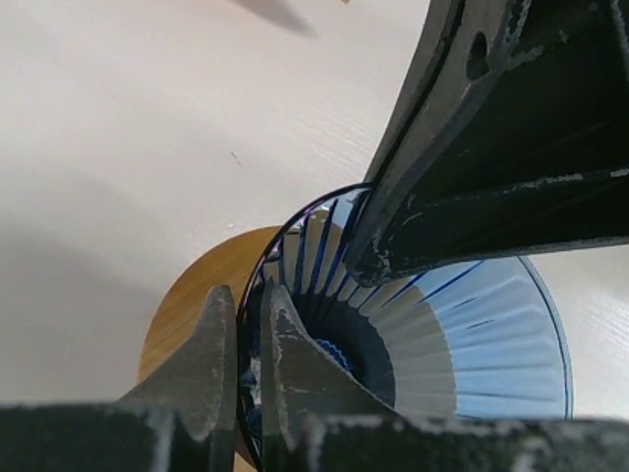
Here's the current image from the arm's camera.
Query: Which is further into the scene, the surface at 96,270 or the dripper at 469,332?
Result: surface at 96,270
Query: Between the dripper at 469,332 and the surface at 459,183, what's the distance (cm)? Number only.
Result: 6.9
Query: I need to know which of the surface at 459,183 and the surface at 351,206 is farther from the camera.
Result: surface at 351,206
Query: Which is farther out, the surface at 616,156 or the surface at 288,121?
Result: surface at 288,121
Query: How far is the surface at 58,273 located from the surface at 288,121 (cm)? Number only.
Result: 15.5
Query: What depth does the camera see the surface at 58,273 at (cm)? Number only.
Result: 28.1
Query: Estimate the distance between the camera and the surface at 404,367. Use cm. Number only.
Result: 19.8
